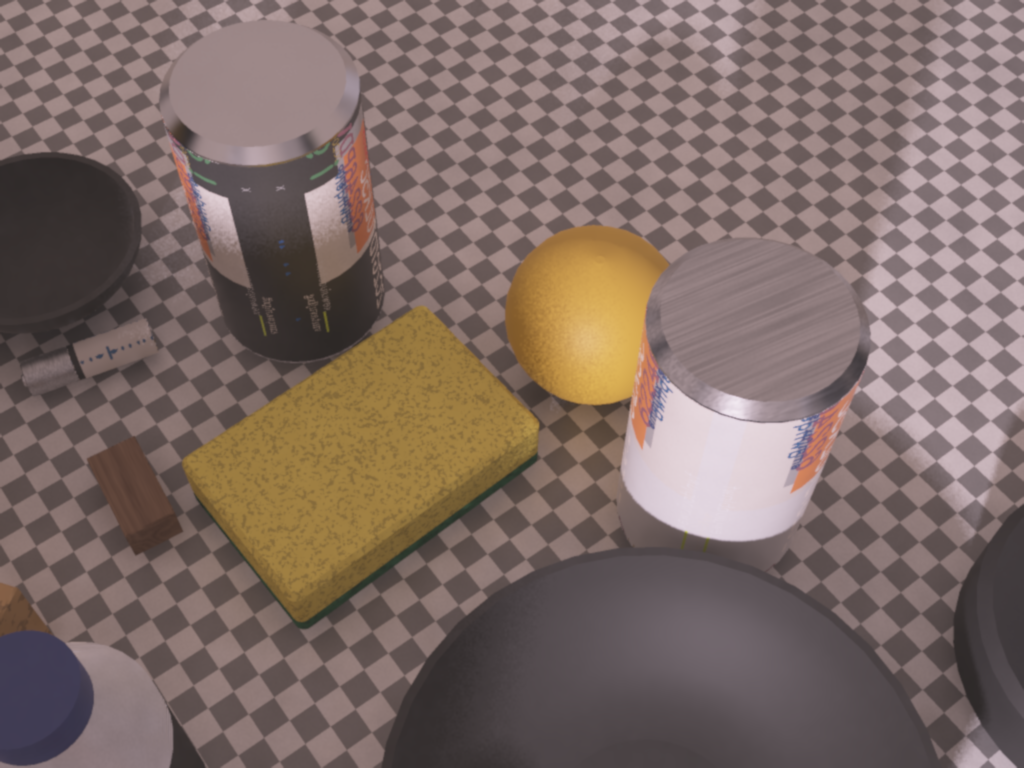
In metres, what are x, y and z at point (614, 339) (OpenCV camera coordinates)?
(0.036, -0.016, 0.464)

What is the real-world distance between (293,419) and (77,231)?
148mm

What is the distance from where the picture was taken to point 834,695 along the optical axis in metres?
0.425

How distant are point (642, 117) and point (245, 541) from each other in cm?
26.9

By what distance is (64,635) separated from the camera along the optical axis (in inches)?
18.15

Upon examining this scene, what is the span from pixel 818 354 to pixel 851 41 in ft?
0.968

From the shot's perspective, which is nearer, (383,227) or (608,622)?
(608,622)

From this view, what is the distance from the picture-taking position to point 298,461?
468 millimetres

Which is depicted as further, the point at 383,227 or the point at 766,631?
the point at 383,227

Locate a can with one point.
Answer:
(738, 398)

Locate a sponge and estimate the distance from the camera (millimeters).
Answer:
(362,463), 467 millimeters

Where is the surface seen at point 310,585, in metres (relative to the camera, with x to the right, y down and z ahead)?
(-0.067, 0.067, 0.443)

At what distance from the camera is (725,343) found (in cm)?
38.1

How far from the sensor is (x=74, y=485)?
0.493 meters

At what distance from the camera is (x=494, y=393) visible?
1.586ft

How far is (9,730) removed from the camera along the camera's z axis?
0.317 metres

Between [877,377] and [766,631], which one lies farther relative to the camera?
[877,377]

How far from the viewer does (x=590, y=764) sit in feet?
1.424

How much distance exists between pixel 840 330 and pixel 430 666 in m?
0.160
